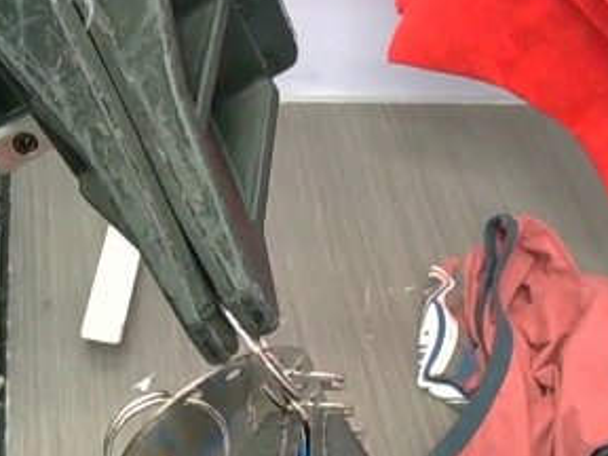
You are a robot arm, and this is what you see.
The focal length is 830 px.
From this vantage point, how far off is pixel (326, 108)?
About 86.7 cm from the camera.
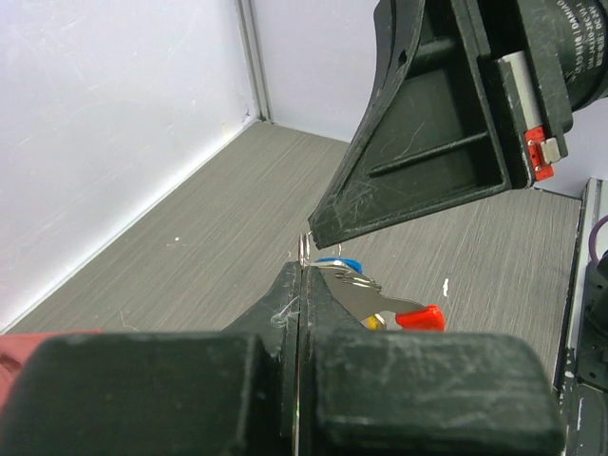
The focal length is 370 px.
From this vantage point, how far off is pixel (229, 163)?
About 80.8 cm from the camera.
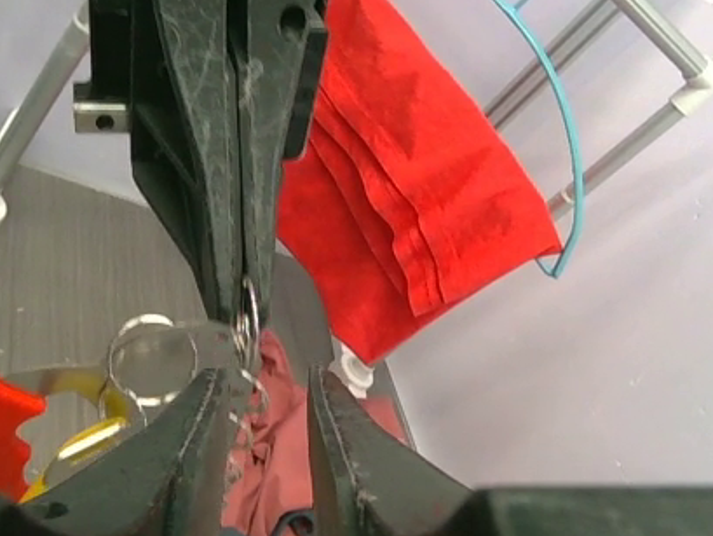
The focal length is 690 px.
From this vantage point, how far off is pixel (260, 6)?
About 17.5 cm from the camera.
